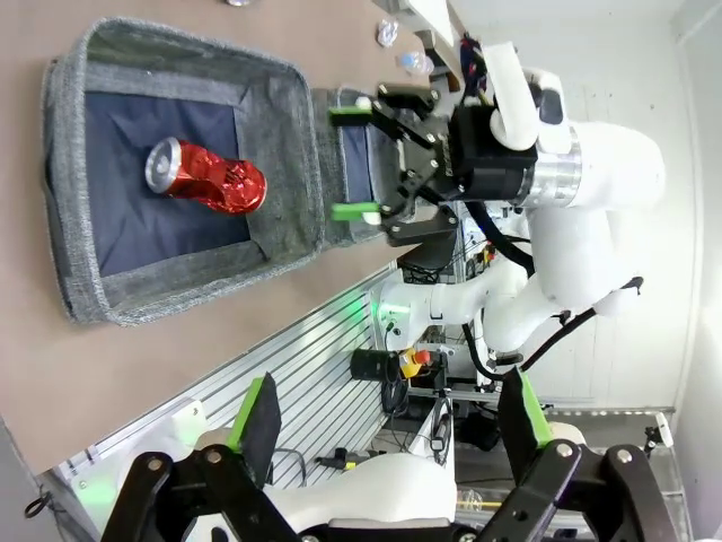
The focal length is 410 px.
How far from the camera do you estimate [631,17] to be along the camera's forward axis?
2455 millimetres

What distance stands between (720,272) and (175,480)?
3607mm

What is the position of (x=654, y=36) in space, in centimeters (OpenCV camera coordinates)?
(247.8, -206.3, 241.5)

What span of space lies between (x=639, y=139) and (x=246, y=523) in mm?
431

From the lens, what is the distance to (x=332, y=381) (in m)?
0.91

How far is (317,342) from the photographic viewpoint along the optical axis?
33.76 inches

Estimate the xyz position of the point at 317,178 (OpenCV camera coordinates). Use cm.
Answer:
(-5.4, -11.1, 44.9)

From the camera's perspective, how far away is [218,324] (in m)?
0.43

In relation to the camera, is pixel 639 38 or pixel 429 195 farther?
pixel 639 38

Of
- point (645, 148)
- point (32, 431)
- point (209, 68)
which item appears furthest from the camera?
point (209, 68)

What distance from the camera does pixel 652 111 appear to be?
265.9cm

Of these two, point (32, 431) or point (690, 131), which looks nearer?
point (32, 431)

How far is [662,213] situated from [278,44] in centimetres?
359.0

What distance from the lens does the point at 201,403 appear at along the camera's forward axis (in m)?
0.56

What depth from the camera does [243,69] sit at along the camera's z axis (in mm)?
382

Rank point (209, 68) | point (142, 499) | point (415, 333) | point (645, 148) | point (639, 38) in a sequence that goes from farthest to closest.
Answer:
point (639, 38) > point (415, 333) > point (209, 68) > point (645, 148) > point (142, 499)

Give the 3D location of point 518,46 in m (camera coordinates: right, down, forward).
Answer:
(1.332, -2.011, 3.007)

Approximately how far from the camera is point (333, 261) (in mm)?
649

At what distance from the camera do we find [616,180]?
325 millimetres

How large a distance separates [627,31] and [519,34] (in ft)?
3.29

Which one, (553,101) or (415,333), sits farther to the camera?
(415,333)

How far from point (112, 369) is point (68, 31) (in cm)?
30.4

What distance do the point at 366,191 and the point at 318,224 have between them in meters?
0.31
